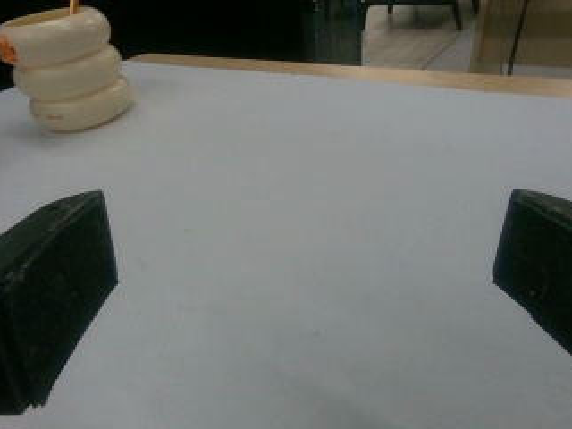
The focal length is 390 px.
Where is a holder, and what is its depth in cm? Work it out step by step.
Position in the image: (68, 68)
Opposite edges: (15, 87), (116, 50)
Size in the image = sqrt((116 - 15)**2 + (87 - 50)**2) = 108 px
Actual size ~ 10.0 cm
Depth = focal length * actual size / size in the image = 390 * 10.0 / 108 = 36.1 cm
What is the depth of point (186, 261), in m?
0.215
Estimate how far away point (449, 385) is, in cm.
14.1
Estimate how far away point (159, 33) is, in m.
1.252
